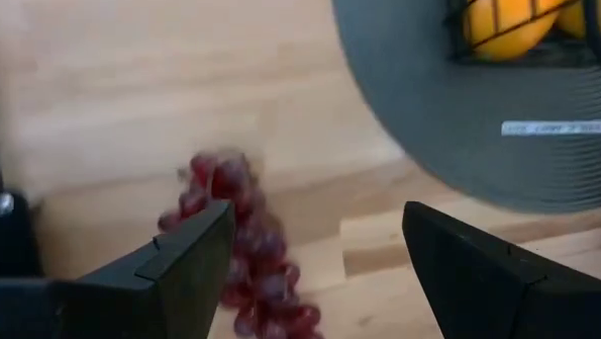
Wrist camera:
If the white label at (595, 126) and the grey disc at (442, 102) were packed into a tray keeping their left-to-right order from the photo, which end would the white label at (595, 126) go in, right or left? Answer in JSON. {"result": "right"}
If the white label at (595, 126) were nudged slightly leftward in the image, would it get farther sideways from the grey disc at (442, 102)? Answer in JSON. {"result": "no"}
